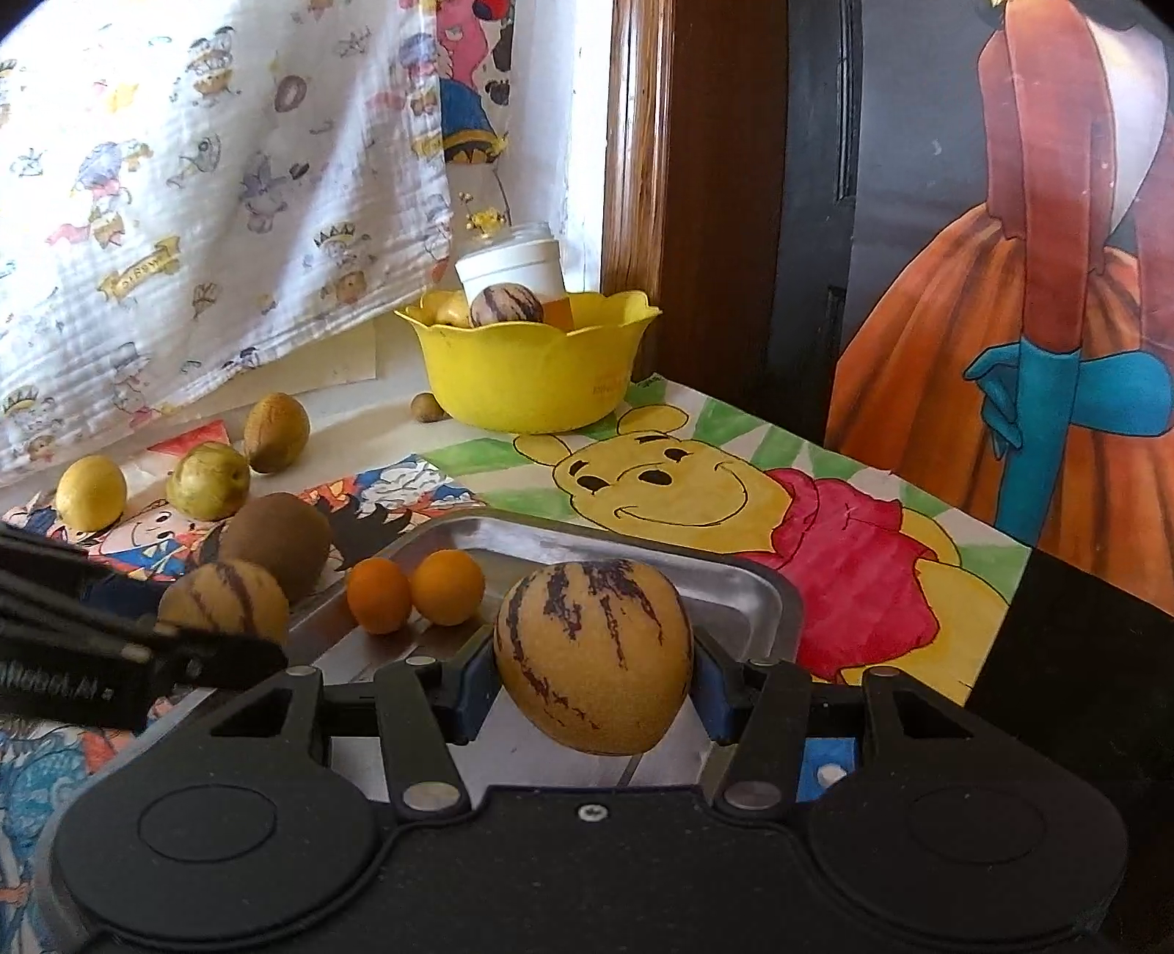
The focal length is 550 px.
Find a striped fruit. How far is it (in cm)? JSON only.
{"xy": [593, 643], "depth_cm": 11.0}
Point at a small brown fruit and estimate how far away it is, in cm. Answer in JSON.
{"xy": [279, 422], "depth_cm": 35.6}
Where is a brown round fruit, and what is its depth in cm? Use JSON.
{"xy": [275, 531], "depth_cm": 23.0}
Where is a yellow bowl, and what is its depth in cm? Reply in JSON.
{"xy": [511, 376], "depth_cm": 37.4}
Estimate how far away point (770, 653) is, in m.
0.194
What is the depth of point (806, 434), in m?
0.670
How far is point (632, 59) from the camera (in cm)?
39.4
